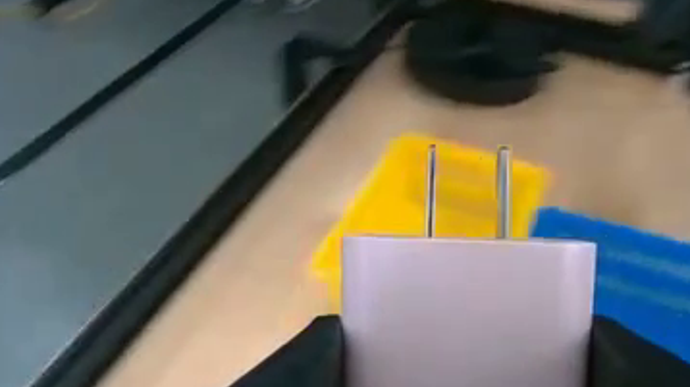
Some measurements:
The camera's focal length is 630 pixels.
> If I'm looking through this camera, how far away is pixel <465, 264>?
9.1 cm.
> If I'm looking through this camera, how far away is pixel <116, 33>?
272.5 cm.
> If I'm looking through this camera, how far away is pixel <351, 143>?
56.2 cm.
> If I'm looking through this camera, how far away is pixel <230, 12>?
288.2 cm.
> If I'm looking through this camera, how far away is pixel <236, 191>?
49.2 cm.
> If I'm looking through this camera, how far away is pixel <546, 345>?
8.9 cm.
